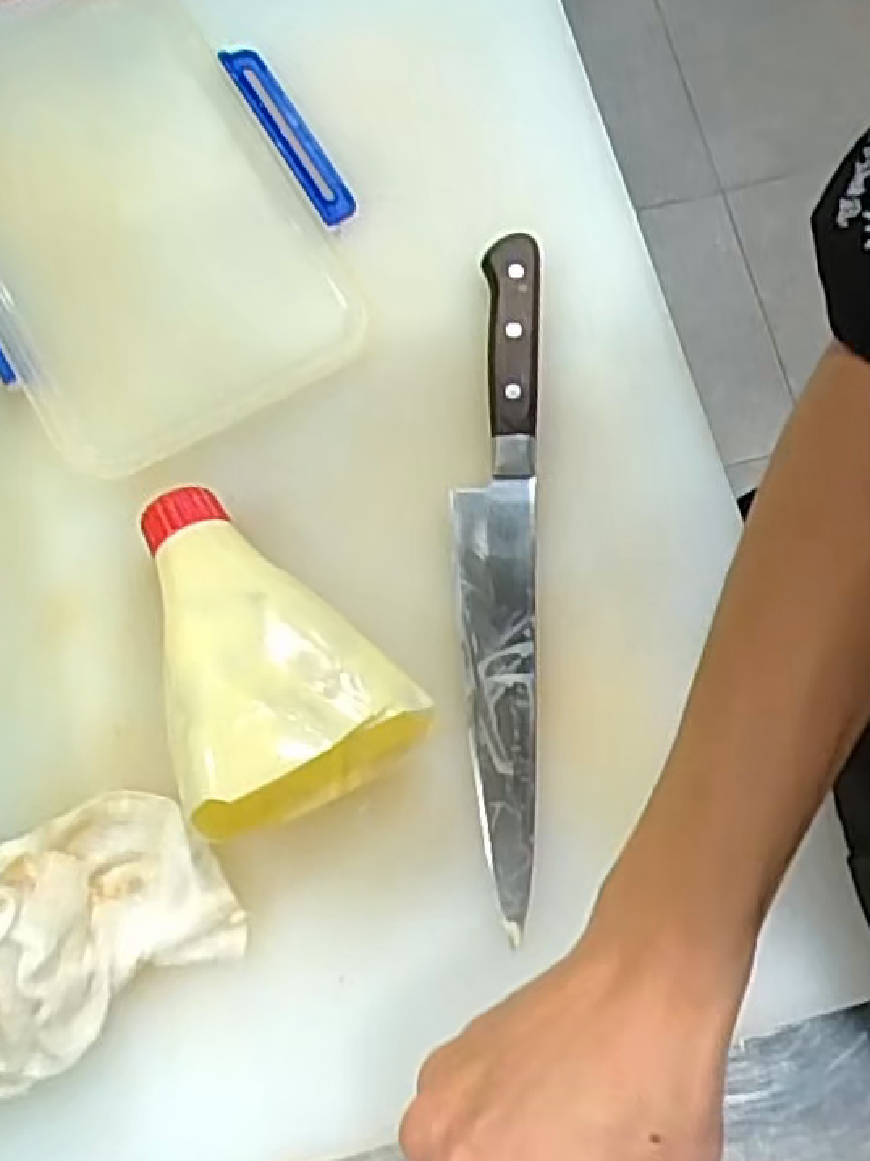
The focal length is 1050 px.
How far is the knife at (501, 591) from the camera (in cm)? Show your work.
Opposite edges: (506, 235), (501, 911)
True size across the line of sight ≈ 30.4 cm
Apparent size = √((506 - 501)² + (911 - 235)²) = 676 px
Depth = focal length × true size / apparent size = 1050 × 30.4 / 676 = 47.2 cm
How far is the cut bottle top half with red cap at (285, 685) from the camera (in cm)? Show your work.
Opposite edges: (146, 504), (397, 755)
True size across the line of sight ≈ 14.6 cm
Apparent size = √((397 - 146)² + (755 - 504)²) = 355 px
Depth = focal length × true size / apparent size = 1050 × 14.6 / 355 = 43.2 cm
